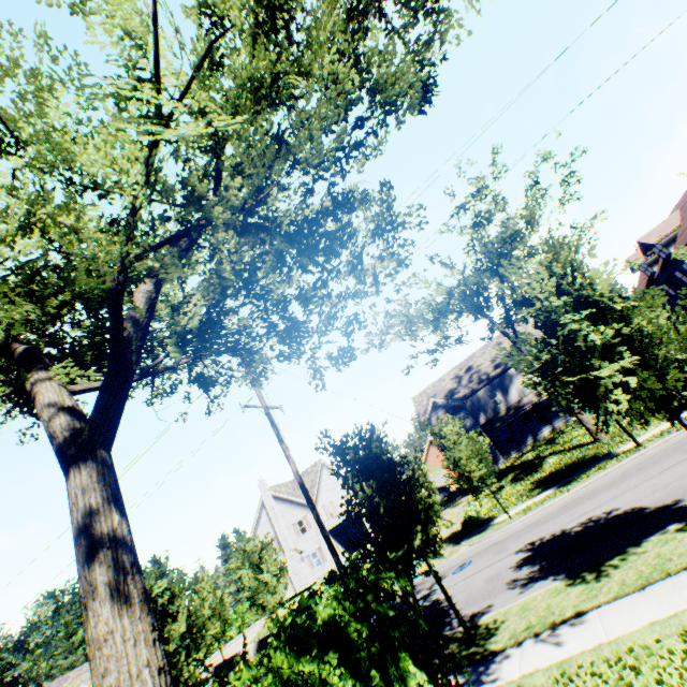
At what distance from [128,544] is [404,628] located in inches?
200

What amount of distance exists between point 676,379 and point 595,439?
55.9 feet

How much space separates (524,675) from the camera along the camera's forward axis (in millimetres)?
6430

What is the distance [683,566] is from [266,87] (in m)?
10.3

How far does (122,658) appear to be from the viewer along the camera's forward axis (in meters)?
2.62

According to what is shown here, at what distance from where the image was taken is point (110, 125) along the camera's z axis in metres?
3.14

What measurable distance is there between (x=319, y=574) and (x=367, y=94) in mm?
42492

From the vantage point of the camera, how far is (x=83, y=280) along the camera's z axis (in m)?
3.64

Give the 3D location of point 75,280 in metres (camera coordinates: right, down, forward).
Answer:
(-2.82, -0.66, 3.61)

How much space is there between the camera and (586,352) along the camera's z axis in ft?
24.8

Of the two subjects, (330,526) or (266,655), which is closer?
(266,655)

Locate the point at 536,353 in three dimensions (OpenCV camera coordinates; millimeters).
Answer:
(4610, 244, 8219)

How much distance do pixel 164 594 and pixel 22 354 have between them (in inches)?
603

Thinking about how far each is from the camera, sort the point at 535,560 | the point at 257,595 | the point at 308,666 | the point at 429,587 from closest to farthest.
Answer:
1. the point at 308,666
2. the point at 535,560
3. the point at 429,587
4. the point at 257,595

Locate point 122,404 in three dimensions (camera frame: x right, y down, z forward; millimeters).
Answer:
(-2594, 713, 4039)

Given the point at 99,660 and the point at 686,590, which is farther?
the point at 686,590

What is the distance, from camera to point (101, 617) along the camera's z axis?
276 centimetres

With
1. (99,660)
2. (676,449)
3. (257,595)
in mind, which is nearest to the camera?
(99,660)

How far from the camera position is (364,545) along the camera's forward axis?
9672mm

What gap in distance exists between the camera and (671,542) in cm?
756

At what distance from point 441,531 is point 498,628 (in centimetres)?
1821

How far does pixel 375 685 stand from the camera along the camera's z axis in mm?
4730

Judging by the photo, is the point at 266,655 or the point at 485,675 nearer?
the point at 266,655
